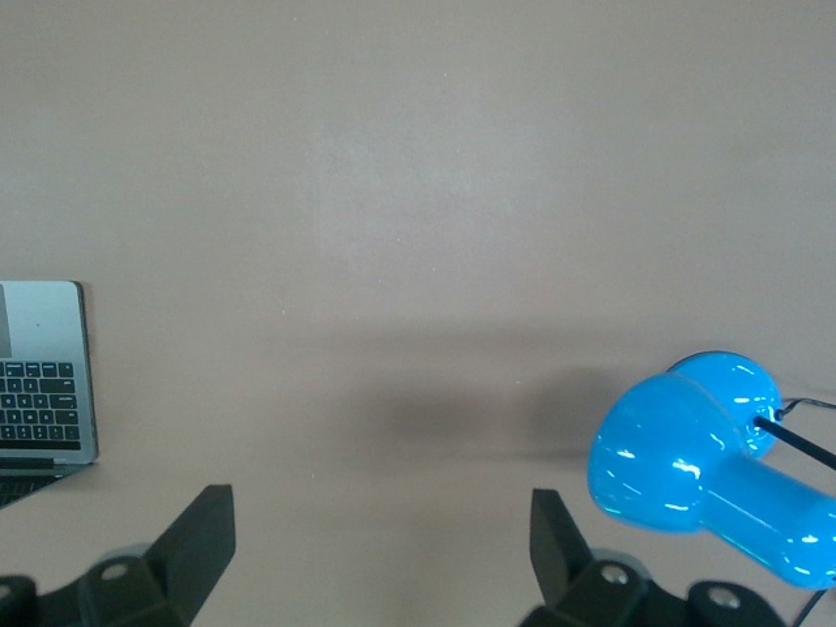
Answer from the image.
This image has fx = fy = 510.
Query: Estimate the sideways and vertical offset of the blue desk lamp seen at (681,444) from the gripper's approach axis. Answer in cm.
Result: 17.7 cm to the right; 4.0 cm down
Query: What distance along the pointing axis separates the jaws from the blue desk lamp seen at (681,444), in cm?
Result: 15.0 cm
